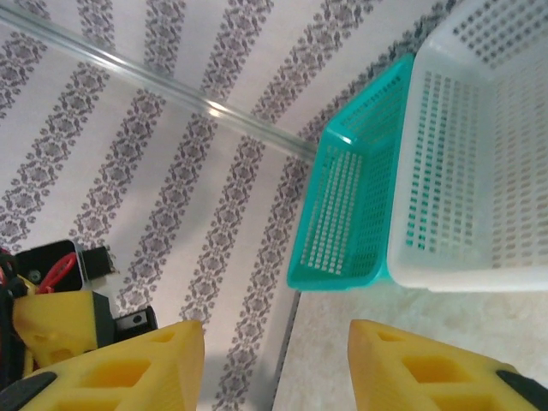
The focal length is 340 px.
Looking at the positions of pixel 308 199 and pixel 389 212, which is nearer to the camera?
pixel 389 212

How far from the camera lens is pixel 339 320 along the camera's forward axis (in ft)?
1.939

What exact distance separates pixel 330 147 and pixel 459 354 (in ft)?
2.096

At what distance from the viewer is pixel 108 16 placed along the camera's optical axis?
0.665 m

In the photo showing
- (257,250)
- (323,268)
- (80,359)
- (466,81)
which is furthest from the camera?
(257,250)

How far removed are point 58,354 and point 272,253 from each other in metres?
0.692

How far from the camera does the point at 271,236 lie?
0.854 meters

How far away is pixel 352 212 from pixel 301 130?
0.999 feet

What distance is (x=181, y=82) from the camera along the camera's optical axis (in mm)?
802

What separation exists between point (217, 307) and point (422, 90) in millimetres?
601

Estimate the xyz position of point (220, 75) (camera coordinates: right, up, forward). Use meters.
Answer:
(-0.119, 0.296, 0.745)

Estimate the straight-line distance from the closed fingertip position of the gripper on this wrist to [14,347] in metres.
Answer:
0.141

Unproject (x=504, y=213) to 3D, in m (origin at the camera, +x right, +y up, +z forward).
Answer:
(0.253, -0.005, 0.366)

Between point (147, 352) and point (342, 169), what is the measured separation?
0.637 m

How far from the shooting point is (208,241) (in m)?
0.791

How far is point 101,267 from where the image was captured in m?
0.249

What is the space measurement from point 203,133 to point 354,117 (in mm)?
380

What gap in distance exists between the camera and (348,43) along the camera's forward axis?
0.576 metres

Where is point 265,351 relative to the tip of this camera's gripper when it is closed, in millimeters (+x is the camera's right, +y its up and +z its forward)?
(-22, -300, 698)

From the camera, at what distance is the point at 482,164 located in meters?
0.410

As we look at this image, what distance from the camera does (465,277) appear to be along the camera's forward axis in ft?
0.881

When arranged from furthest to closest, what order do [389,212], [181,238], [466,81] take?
1. [181,238]
2. [466,81]
3. [389,212]

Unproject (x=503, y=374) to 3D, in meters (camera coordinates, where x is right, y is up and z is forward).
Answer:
(0.043, -0.031, 0.063)

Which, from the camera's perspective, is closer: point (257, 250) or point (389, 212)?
point (389, 212)

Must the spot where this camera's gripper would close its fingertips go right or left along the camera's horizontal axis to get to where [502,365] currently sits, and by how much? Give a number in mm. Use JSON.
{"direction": "right", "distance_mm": 45}

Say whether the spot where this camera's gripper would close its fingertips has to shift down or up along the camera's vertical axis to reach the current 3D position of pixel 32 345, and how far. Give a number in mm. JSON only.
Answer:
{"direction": "down", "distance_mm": 28}

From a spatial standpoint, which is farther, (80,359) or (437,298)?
(437,298)
